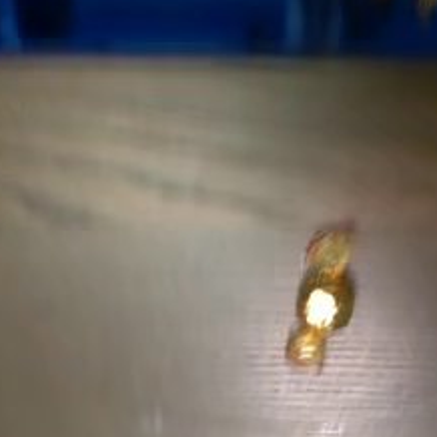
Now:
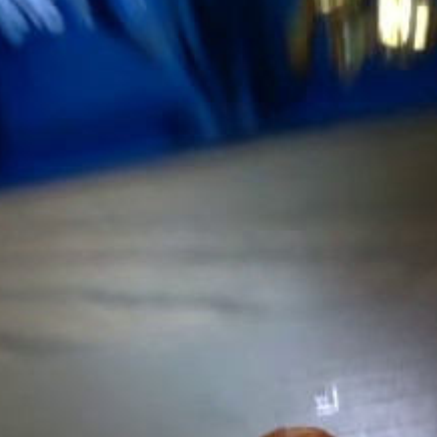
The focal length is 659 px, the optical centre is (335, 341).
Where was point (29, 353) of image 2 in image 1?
[59, 220]
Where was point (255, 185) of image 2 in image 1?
[310, 99]
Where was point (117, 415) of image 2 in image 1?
[137, 295]
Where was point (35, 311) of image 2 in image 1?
[71, 180]
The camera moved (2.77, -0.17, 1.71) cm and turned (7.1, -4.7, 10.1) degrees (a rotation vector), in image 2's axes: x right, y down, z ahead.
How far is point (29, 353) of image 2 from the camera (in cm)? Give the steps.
Same point in image 1: (59, 220)
Lens distortion: small
Without the rotation = (59, 220) rotated by (-7.1, 4.7, -10.1) degrees = (114, 348)
Disparity in x = 114 − 29 = 85 px
Pixels from centre = 114 − 335 = -221 px
Depth = (focal length × move right − pixels from centre × move ahead) / disparity = (659 × 2.77 − (-221) × 1.71) / 85 = (1825.43 − (-377.91)) / 85 = 2203.34 / 85 = 25.9 cm
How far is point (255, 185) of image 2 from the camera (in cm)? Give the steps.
Same point in image 1: (310, 99)
Lens distortion: small
Without the rotation = (310, 99) rotated by (-7.1, 4.7, -10.1) degrees = (330, 191)
Disparity in x = 330 − 255 = 75 px
Pixels from centre = 330 − 335 = -5 px
Depth = (focal length × move right − pixels from centre × move ahead) / disparity = (659 × 2.77 − (-5) × 1.71) / 75 = (1825.43 − (-8.55)) / 75 = 1833.98 / 75 = 24.5 cm
